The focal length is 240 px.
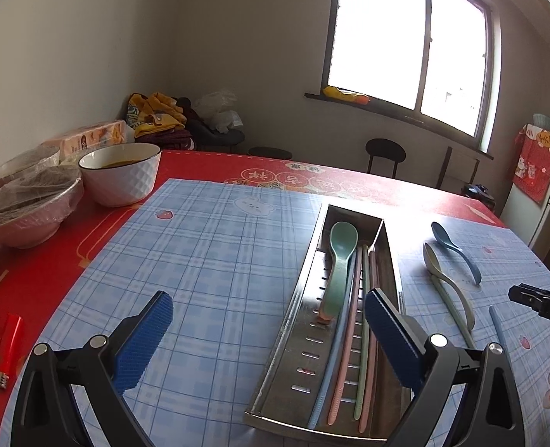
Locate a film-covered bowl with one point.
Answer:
(28,213)

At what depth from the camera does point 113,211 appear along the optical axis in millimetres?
306

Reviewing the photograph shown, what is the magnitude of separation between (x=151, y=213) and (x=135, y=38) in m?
0.915

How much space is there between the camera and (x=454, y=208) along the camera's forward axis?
0.528m

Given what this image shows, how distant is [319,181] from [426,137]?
3.986 feet

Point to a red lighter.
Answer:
(7,347)

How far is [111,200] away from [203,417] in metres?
0.319

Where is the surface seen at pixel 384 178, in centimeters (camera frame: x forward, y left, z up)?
(62.3, -31.2, 12.7)

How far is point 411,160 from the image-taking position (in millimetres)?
1310

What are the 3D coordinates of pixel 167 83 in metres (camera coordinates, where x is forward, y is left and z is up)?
(1.057, 0.585, 0.773)

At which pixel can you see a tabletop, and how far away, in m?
[207, 260], 0.252 m

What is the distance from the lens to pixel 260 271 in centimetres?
24.9

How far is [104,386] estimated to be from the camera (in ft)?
0.134

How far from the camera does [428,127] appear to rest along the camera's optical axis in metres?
1.200

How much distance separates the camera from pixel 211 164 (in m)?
0.523

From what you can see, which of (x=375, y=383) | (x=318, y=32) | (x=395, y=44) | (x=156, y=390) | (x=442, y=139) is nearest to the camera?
(x=156, y=390)

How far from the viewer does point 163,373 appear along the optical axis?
0.135 m

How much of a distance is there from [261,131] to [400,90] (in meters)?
0.961

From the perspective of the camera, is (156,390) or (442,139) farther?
(442,139)

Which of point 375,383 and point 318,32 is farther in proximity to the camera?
point 318,32

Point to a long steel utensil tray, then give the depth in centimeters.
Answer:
(304, 333), 18.7 centimeters

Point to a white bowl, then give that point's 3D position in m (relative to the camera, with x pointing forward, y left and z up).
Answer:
[121,174], at (0.281, 0.214, 0.068)
